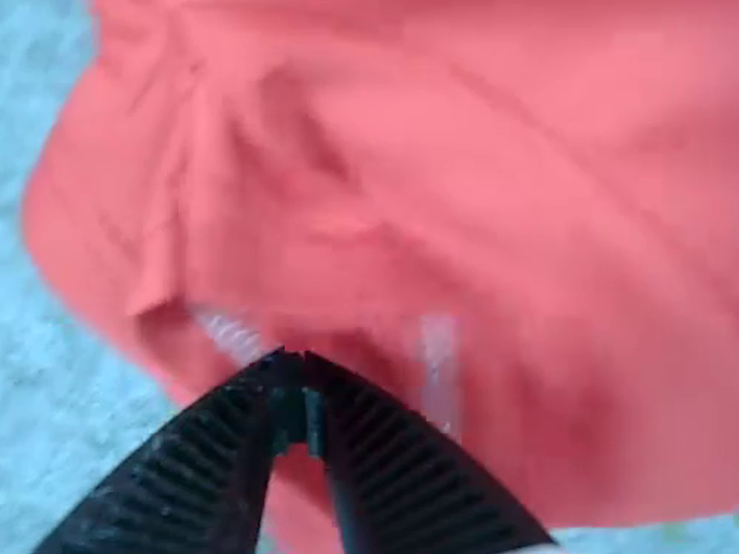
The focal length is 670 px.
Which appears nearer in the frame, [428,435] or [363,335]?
[428,435]

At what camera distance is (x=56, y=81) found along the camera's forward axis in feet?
0.371

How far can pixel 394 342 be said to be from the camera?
0.445ft

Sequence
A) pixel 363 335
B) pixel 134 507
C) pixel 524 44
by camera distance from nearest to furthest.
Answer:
pixel 134 507, pixel 524 44, pixel 363 335

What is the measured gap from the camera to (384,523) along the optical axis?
0.290 feet

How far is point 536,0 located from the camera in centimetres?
10.7

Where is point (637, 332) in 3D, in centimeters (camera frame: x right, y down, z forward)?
(5.3, 1.1, 13.4)

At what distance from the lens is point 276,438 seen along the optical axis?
12.0 cm

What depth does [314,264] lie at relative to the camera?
4.98 inches

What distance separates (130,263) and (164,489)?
0.050 m

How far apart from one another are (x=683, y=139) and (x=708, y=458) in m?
0.074

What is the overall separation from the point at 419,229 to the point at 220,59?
0.046 meters

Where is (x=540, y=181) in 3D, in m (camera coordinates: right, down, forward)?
(0.030, -0.017, 0.120)

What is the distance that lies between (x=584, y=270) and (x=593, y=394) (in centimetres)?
2.9

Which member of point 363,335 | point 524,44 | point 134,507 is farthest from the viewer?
point 363,335

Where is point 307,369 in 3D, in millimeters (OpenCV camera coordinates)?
(-12, 17, 126)

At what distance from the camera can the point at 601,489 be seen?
6.02 inches

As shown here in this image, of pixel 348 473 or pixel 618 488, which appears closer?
pixel 348 473

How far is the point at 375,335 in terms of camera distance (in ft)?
0.441

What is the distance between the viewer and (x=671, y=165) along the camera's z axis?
119 mm

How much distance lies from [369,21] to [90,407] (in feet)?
0.325

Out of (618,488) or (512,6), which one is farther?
(618,488)

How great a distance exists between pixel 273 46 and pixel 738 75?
7.6cm
